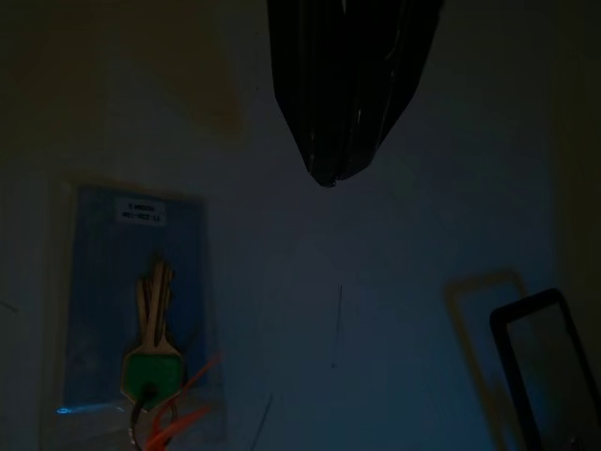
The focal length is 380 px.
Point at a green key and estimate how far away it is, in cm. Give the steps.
Position in the image: (153, 365)
Edges: (152, 280), (152, 409)
Apparent span = 409 − 280 = 129 px
Actual span ≈ 4.7 cm
Distance = focal length × actual span ÷ apparent span = 380 × 4.7 ÷ 129 = 13.8 cm
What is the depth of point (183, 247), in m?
0.16
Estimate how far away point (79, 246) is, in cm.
14.5
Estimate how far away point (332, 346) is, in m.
0.18
